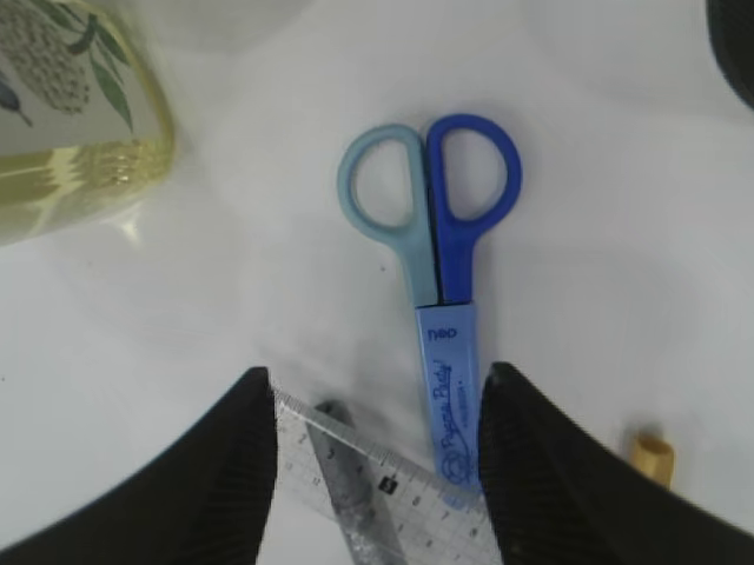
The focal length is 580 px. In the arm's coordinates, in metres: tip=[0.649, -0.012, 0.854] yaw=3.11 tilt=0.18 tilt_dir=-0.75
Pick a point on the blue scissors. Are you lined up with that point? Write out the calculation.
Blue scissors: pixel (437, 266)
Spot straight below the gripper: (397, 282)
Error right in the picture ≈ 0.013 m
Error up in the picture ≈ 0.006 m
Picture right, in the arm's axes = (cos(yaw), sin(yaw)) = (cos(3.11), sin(3.11)) = (-1.000, 0.032)
Picture up, in the arm's axes = (-sin(yaw), cos(yaw)) = (-0.032, -1.000)
Move = error right × picture right + error up × picture up = 0.013 × (-1.000, 0.032) + 0.006 × (-0.032, -1.000) = (-0.013, -0.006) m
Target = tip + move = (0.649, -0.012) + (-0.013, -0.006) = (0.636, -0.018) m
Length of the move = √((-0.013)² + (-0.006)²) = 0.014 m
Lined up (within 0.02 m)? 0.014 < 0.02, so yes
